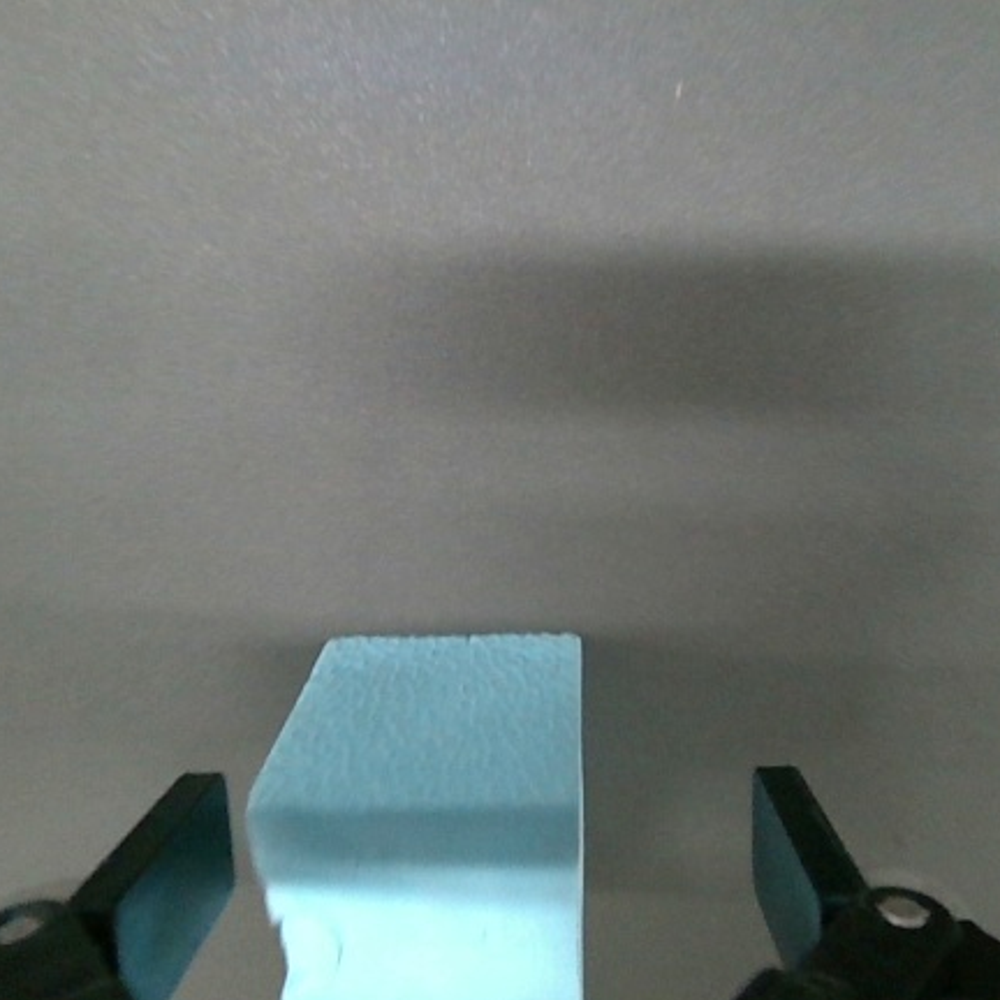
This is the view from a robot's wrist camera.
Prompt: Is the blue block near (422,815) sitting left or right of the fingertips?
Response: left

